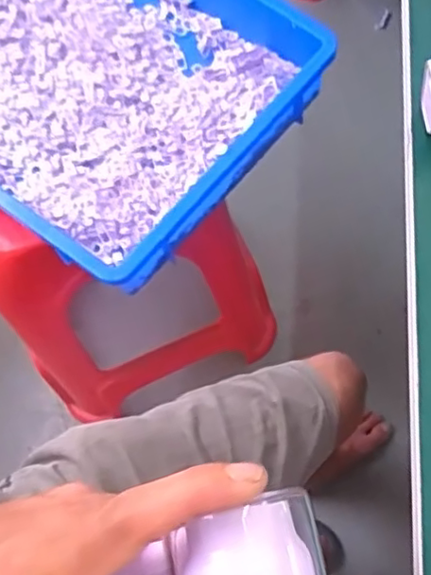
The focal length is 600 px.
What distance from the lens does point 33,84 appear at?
30.40 inches

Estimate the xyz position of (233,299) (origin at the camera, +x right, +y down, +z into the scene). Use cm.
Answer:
(3.6, 2.8, 98.9)

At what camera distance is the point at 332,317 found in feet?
3.671

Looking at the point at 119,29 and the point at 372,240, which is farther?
the point at 372,240

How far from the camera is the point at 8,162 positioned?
0.739m

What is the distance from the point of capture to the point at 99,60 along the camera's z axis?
0.770 meters

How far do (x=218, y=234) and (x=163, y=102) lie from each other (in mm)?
253

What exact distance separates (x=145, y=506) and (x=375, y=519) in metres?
0.835

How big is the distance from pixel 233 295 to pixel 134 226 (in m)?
0.337

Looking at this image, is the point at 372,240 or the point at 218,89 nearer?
the point at 218,89

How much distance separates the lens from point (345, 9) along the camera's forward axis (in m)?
1.346

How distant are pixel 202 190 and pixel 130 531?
1.557 ft

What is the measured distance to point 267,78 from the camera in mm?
745

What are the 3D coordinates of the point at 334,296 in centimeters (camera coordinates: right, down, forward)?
(22.6, 2.3, 111.5)

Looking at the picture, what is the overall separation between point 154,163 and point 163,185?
33 millimetres

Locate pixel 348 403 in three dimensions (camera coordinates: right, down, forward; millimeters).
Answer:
(138, 121, 596)

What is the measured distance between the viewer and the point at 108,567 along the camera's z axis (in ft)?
0.666

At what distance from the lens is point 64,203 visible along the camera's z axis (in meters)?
0.696

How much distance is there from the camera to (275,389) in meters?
0.565

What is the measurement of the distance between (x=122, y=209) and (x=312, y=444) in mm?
322
